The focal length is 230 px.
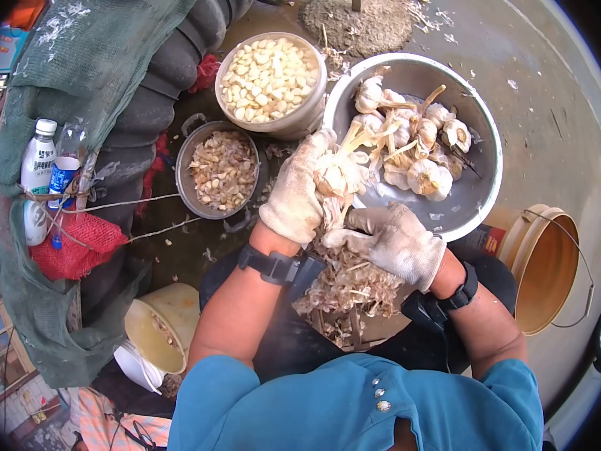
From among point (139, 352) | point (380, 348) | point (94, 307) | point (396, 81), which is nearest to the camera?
point (396, 81)

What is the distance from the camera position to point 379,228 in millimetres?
239

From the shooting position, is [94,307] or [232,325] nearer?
[232,325]

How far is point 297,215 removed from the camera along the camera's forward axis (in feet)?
0.792

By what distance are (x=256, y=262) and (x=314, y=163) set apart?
0.413 feet

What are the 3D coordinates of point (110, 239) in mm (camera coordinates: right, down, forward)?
(-321, 22, 292)

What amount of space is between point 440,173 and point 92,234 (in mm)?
583

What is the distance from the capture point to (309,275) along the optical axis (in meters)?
0.296

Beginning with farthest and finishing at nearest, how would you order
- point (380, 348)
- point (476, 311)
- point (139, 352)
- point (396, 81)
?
1. point (139, 352)
2. point (380, 348)
3. point (396, 81)
4. point (476, 311)

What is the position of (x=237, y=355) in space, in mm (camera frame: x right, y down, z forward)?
(-80, 166, 254)

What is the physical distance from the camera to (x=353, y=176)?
0.239 metres

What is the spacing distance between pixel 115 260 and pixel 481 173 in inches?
40.92

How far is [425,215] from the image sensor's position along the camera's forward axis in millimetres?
374

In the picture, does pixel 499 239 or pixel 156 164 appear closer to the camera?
pixel 499 239

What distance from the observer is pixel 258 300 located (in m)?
0.256

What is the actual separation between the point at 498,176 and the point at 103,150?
708mm

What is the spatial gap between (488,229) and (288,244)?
0.559m

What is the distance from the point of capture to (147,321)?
29.38 inches

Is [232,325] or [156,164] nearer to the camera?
[232,325]

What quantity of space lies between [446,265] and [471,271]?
0.047 metres

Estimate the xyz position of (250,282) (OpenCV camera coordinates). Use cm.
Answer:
(-5.7, 6.4, 25.2)

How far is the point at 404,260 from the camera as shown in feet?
0.745

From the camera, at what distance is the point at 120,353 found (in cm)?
68.8
